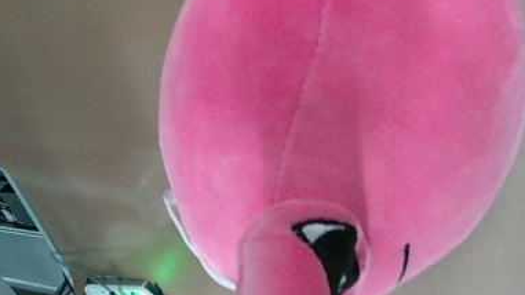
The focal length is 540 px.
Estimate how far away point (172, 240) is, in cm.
90.3
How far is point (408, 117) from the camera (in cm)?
17.3
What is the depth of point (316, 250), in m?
0.146
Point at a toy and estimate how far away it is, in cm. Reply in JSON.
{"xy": [350, 87], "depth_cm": 17.1}
